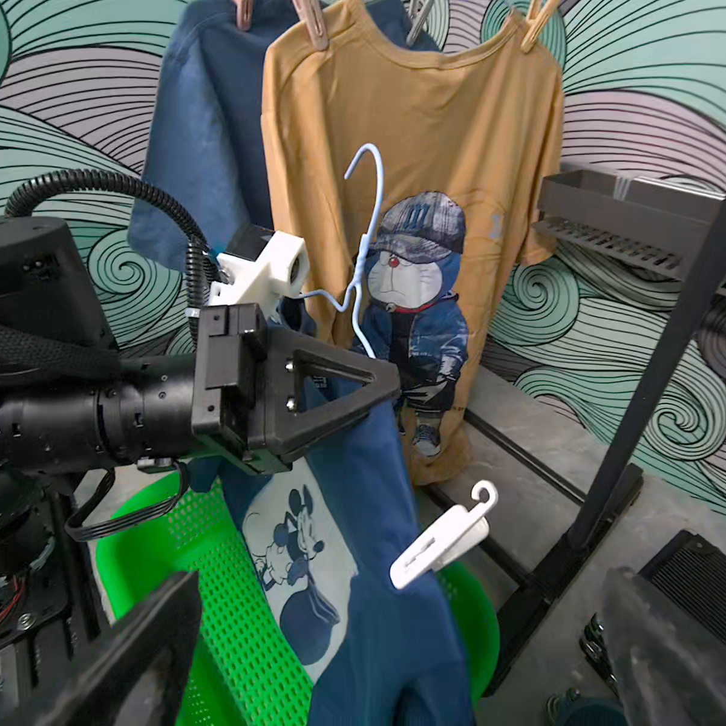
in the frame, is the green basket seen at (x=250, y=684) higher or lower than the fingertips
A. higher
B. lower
B.

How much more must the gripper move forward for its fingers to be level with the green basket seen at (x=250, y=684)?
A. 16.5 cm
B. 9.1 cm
A.

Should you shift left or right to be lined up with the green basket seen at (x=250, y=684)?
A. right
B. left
B.

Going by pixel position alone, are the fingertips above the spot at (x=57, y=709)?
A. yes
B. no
A.

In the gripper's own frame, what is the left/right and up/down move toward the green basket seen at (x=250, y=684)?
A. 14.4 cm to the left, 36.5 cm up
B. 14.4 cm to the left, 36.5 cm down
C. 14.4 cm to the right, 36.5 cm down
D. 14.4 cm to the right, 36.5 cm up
B.

